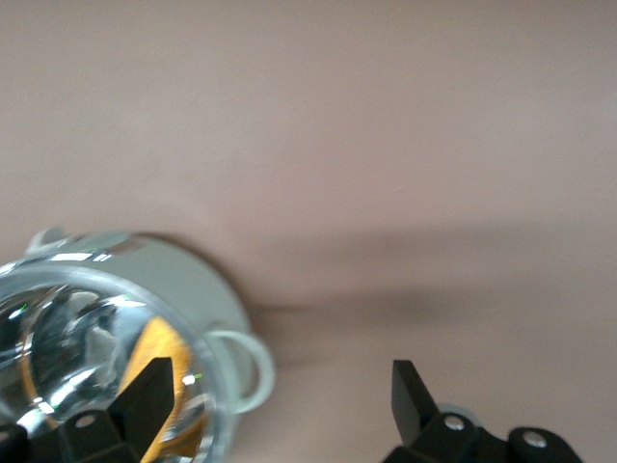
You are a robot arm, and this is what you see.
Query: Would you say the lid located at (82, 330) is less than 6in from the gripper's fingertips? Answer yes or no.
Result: no
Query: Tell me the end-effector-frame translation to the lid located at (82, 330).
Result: 8.4in left, 2.4in down and 7.8in forward
